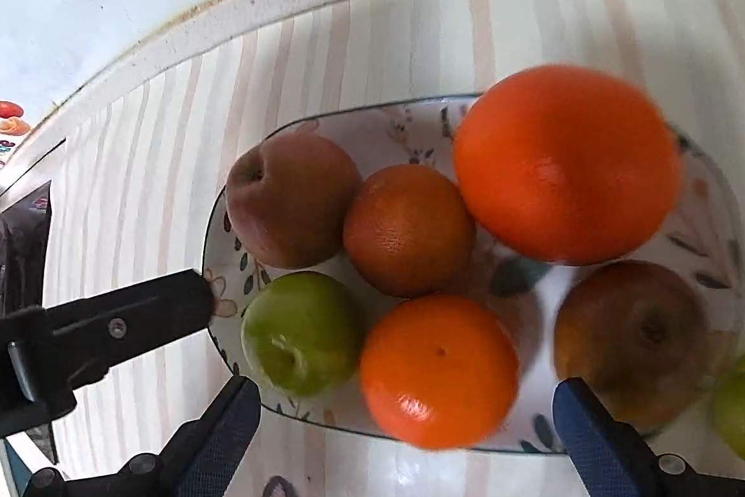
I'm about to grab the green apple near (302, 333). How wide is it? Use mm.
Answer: 55 mm
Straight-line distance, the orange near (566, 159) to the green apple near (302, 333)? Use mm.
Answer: 116 mm
